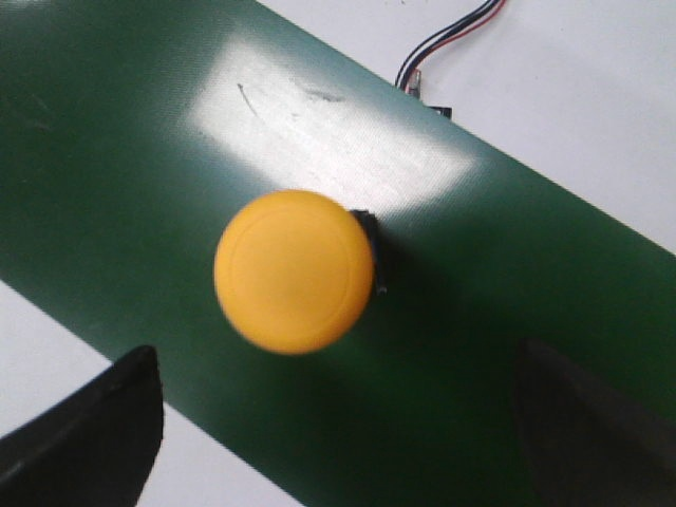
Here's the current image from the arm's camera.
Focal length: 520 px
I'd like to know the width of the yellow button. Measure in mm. 33
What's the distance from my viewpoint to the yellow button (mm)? 104
